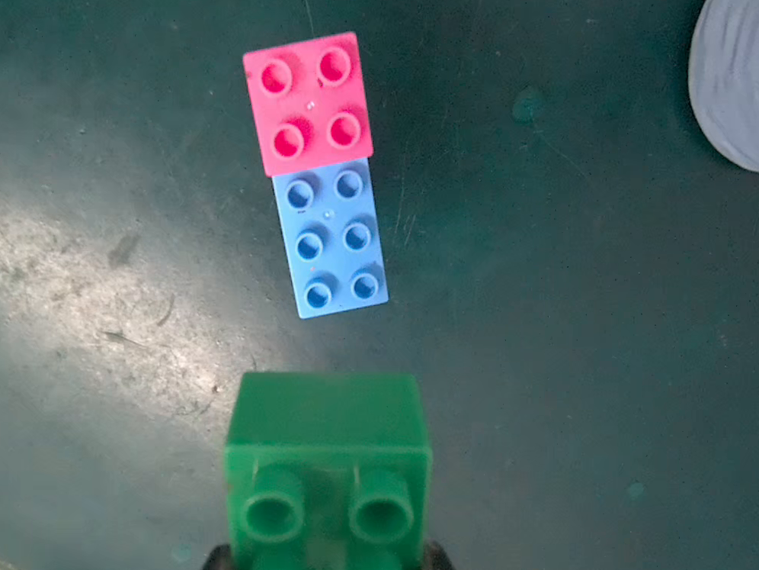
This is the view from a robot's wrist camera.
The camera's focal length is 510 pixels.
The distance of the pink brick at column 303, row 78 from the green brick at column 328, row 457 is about 10.6 centimetres.
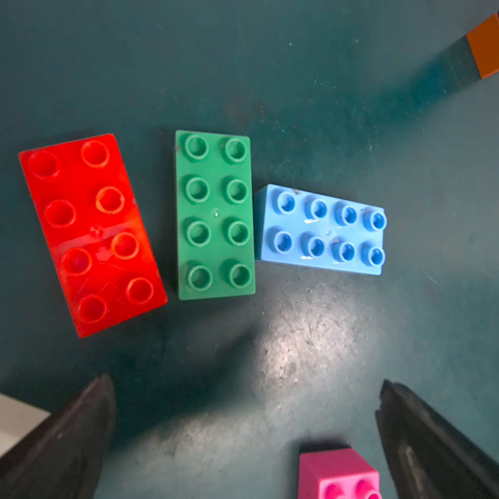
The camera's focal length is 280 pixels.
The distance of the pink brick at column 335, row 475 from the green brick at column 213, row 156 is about 13.7 centimetres.
